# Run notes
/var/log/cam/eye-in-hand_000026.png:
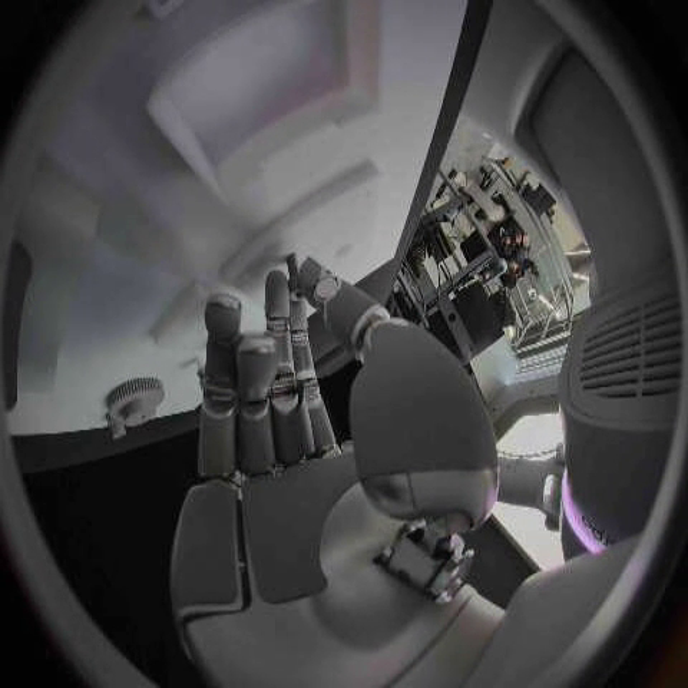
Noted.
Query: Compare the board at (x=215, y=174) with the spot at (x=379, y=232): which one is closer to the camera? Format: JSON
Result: {"value": "board at (x=215, y=174)"}
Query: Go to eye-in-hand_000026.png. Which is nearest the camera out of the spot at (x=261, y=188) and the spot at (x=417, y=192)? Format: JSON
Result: {"value": "spot at (x=261, y=188)"}
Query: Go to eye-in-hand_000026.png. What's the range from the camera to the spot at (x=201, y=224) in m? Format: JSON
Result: {"value_m": 0.07}
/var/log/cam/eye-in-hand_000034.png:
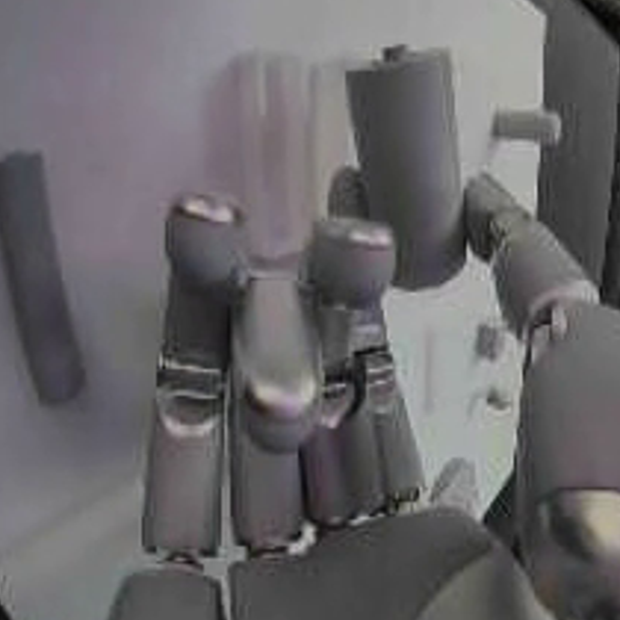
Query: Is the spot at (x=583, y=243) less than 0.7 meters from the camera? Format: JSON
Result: {"value": true}
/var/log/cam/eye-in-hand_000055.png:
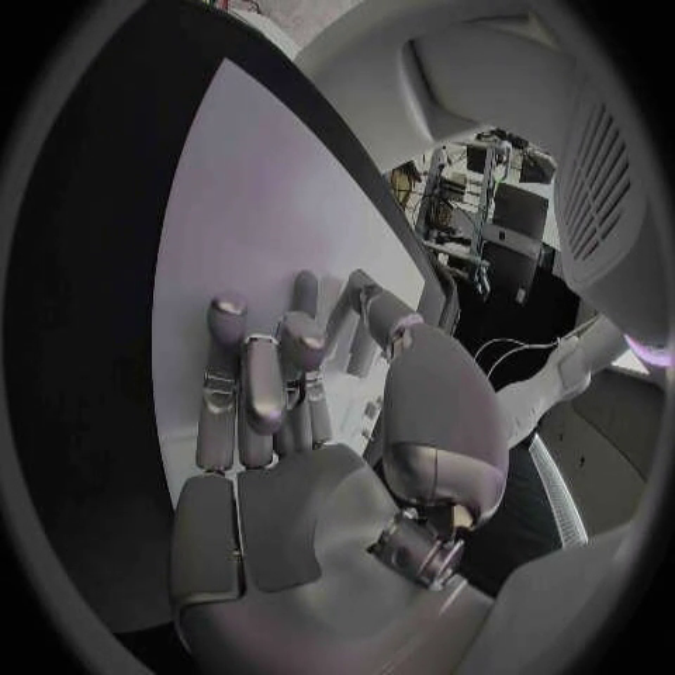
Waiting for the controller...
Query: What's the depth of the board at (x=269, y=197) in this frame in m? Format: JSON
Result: {"value_m": 0.09}
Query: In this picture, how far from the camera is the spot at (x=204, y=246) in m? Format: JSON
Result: {"value_m": 0.08}
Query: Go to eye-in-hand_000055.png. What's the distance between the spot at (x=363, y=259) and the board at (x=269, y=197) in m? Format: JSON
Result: {"value_m": 0.10}
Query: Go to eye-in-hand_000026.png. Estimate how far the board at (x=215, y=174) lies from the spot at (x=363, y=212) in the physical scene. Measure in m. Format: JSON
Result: {"value_m": 0.11}
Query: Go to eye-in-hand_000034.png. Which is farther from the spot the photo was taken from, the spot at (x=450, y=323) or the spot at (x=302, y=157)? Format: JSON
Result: {"value": "spot at (x=450, y=323)"}
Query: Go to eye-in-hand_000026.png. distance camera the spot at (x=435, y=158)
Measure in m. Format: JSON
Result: {"value_m": 0.12}
